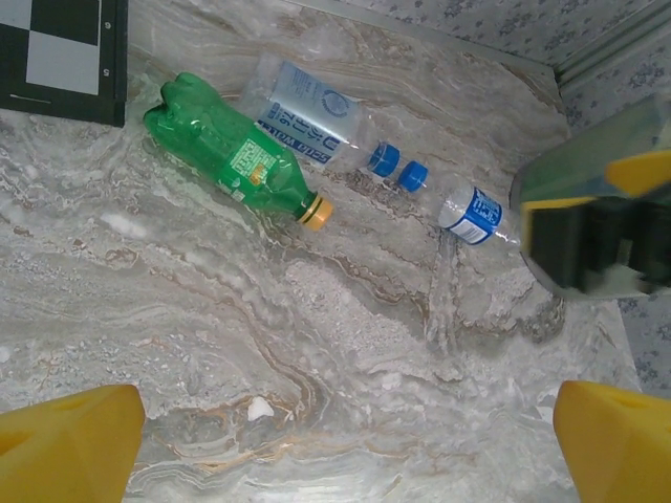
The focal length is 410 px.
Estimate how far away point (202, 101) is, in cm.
31.1
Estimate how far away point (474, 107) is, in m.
0.568
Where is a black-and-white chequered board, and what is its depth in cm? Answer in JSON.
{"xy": [63, 53], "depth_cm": 28.3}
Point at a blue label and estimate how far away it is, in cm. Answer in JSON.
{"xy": [477, 215], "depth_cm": 43.7}
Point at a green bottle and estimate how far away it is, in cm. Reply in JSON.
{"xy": [236, 157], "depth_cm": 31.2}
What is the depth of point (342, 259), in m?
0.405
